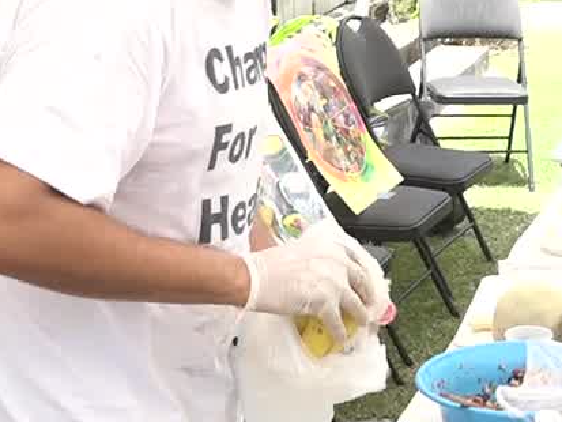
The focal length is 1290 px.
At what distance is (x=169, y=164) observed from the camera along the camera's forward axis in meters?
1.45

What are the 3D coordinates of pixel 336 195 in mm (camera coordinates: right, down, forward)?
(198, -55, 4507)

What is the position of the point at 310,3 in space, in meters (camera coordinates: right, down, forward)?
(0.19, -1.29, 7.98)

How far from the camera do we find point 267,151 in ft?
11.3

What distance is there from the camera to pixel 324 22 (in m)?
6.16

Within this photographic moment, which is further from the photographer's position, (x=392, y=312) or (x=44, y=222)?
(x=392, y=312)

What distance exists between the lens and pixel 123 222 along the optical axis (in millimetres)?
1438

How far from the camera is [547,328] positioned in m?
2.19

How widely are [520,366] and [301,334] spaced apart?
0.58m

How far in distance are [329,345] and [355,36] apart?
3987 millimetres

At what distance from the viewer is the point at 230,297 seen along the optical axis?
1.40 metres

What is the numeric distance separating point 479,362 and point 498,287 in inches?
23.3

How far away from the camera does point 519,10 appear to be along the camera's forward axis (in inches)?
259

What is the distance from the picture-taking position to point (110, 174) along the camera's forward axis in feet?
4.28

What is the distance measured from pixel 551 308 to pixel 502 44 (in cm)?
565

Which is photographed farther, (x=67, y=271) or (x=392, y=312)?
(x=392, y=312)

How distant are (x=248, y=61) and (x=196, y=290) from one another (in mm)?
323

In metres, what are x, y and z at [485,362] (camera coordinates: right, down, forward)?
(0.32, 0.24, 2.03)

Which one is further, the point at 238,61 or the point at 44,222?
the point at 238,61

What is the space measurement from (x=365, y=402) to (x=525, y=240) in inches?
54.2

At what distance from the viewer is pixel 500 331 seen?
2288 mm
